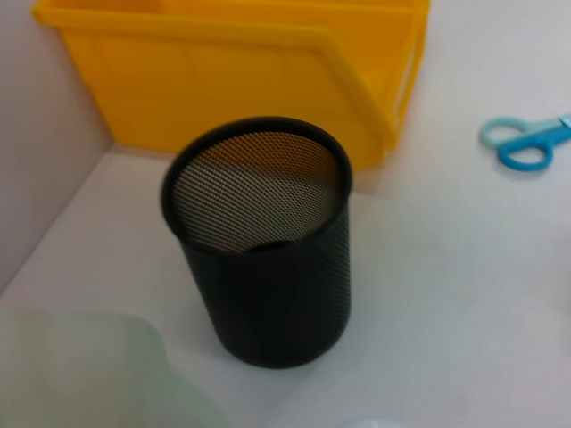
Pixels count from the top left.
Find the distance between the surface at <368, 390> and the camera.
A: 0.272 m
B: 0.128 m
A
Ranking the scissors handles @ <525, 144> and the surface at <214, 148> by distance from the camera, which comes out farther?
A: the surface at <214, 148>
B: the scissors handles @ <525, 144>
B
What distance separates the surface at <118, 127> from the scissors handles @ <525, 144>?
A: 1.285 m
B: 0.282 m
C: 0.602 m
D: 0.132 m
B
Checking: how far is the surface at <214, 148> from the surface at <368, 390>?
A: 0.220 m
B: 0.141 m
B
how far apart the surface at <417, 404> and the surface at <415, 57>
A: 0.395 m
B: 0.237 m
B
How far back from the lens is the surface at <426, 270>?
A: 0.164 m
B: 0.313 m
B
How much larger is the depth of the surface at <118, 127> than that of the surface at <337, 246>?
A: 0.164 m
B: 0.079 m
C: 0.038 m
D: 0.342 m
A
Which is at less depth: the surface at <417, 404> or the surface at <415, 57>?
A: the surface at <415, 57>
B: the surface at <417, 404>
B
